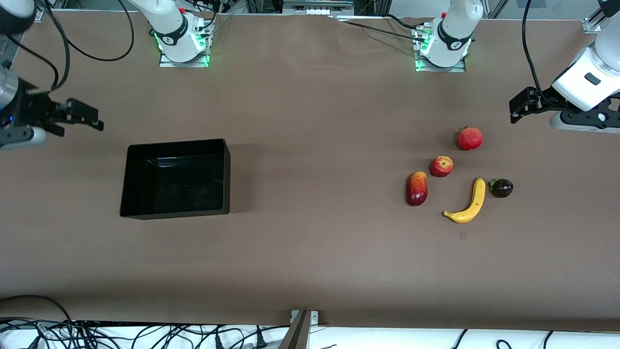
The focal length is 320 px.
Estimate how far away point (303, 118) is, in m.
1.187
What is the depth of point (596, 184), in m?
1.102
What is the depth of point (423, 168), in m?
1.118
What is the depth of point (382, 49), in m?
1.274
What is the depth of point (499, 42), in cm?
129.0
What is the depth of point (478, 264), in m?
1.016
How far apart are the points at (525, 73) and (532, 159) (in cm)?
36.8
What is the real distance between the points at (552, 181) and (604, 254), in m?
0.272
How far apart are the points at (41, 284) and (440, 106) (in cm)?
148.4
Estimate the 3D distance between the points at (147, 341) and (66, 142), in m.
0.763
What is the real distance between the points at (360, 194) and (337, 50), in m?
0.593
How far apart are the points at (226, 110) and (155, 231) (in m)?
0.497
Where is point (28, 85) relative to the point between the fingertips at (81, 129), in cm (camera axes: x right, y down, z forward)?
1.6, -5.4, -14.8
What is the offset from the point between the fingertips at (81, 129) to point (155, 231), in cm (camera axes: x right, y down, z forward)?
-0.7, 28.8, 35.1
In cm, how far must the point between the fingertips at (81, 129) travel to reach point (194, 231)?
47.1
